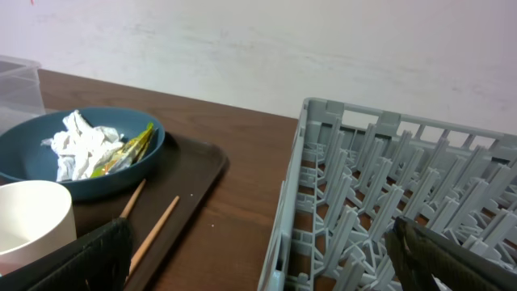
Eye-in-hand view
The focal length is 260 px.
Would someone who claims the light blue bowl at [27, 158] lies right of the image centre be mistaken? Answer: yes
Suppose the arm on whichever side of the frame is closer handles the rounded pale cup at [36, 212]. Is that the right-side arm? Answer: no
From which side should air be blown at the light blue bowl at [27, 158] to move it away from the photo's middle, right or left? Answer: right
